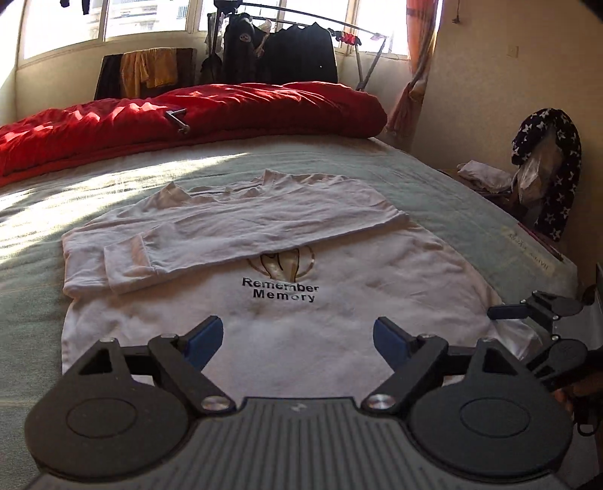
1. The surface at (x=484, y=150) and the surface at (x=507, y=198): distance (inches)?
20.8 in
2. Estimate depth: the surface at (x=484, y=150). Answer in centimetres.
140.1 cm
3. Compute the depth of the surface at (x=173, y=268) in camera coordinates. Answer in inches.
10.1 in
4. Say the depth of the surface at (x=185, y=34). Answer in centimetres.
162.8 cm
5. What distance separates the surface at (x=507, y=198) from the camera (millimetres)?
1074 mm
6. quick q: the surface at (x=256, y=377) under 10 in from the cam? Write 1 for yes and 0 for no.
1
